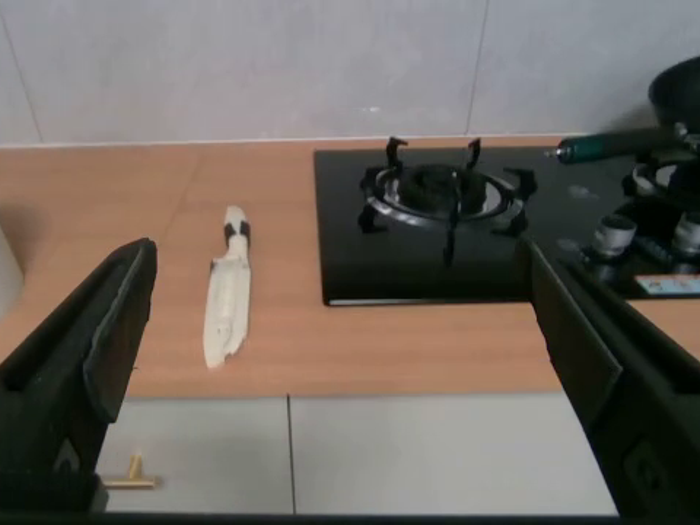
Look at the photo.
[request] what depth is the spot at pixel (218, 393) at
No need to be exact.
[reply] 40 centimeters
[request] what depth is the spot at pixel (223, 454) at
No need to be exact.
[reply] 47 centimeters
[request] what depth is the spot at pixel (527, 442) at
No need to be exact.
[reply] 50 centimeters
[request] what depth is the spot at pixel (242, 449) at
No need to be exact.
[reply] 47 centimeters
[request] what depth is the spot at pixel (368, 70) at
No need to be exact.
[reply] 80 centimeters
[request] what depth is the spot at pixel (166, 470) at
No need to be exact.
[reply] 48 centimeters
